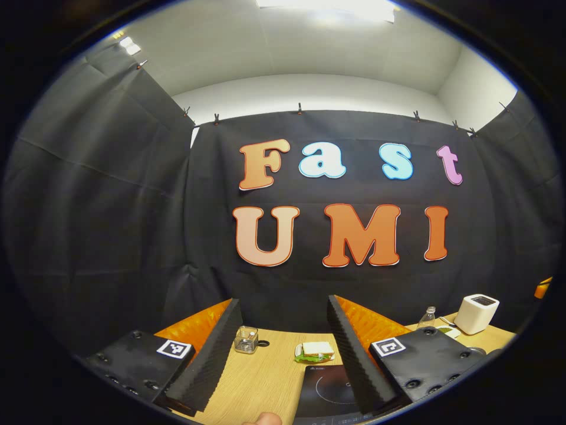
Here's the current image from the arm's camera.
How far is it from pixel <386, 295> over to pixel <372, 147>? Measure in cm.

84.8 cm.

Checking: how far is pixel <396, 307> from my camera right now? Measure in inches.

26.6 in.

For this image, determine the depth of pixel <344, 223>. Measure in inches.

31.4 in.

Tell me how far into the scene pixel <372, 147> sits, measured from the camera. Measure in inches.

34.5 in.

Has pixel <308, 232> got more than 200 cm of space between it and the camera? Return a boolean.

False

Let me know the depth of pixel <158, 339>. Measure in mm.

60 mm.

